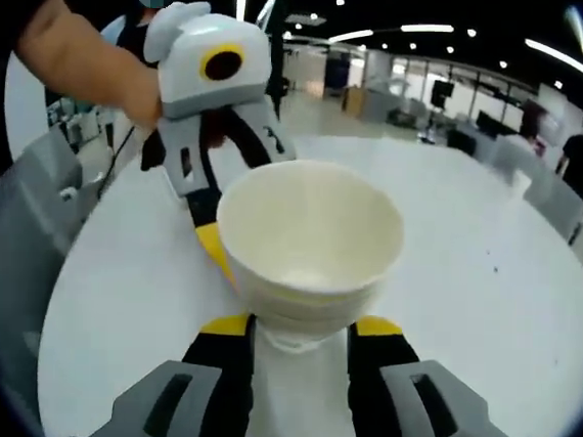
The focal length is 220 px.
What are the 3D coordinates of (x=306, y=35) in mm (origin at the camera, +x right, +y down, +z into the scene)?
(381, -5454, 4728)

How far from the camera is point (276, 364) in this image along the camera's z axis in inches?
5.23

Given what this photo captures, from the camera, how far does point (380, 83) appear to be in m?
4.53

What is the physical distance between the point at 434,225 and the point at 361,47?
675.1 cm

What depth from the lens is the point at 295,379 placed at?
0.12 meters

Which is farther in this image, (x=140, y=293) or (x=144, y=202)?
(x=144, y=202)

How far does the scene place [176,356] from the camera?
0.13 metres

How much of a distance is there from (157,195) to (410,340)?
0.38 metres

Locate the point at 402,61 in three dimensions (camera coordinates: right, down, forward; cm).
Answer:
(299.3, -431.6, 420.3)

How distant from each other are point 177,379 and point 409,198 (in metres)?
0.38

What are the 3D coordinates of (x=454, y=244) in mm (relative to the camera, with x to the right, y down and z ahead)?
(233, 37, 245)

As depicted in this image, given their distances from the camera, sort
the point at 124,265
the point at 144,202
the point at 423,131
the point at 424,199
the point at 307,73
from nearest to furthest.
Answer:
the point at 124,265, the point at 144,202, the point at 424,199, the point at 423,131, the point at 307,73

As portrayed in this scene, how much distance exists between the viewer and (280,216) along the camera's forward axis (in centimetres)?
11.1

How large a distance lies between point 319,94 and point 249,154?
6.66m

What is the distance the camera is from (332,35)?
15.106 feet

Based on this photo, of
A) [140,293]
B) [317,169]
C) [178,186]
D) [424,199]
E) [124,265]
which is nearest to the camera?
[317,169]

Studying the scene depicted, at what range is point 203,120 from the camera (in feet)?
0.46

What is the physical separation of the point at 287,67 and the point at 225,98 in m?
6.91

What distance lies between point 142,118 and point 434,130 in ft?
18.82

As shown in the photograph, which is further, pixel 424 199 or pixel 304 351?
pixel 424 199

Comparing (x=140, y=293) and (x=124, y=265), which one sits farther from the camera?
(x=124, y=265)

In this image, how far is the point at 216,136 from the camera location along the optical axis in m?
0.17

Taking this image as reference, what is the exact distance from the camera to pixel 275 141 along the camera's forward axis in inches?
5.98
